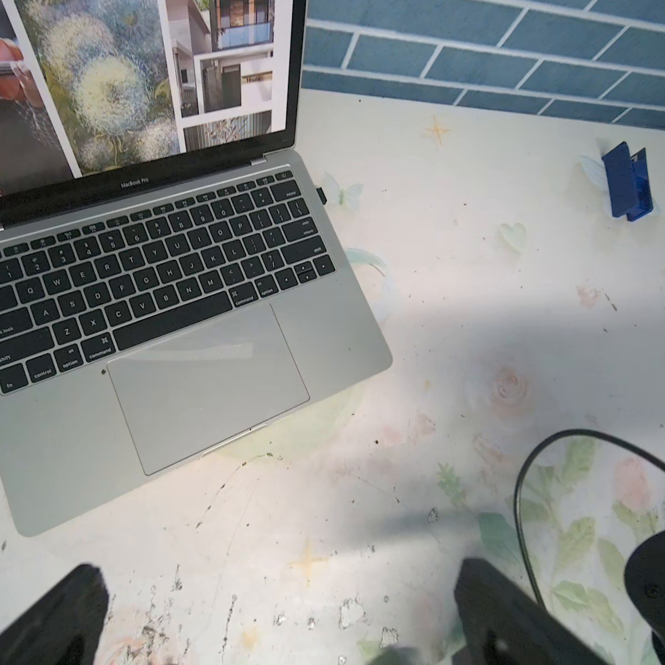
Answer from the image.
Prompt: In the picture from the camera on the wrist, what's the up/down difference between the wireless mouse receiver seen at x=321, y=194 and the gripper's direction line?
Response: 2.2in up.

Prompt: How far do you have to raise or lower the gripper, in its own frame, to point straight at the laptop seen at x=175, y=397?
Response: 2.7in down.

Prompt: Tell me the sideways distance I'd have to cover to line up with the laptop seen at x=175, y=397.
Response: 3.2in to the left.

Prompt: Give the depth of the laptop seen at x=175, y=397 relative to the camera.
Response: 11.4in.

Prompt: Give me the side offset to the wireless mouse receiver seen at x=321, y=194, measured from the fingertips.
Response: 1.5in to the right.

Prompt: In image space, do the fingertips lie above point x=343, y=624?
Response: Yes.

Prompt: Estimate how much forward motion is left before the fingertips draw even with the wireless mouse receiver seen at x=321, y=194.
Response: 12.6in.

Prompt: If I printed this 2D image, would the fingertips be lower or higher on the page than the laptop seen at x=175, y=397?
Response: Lower.

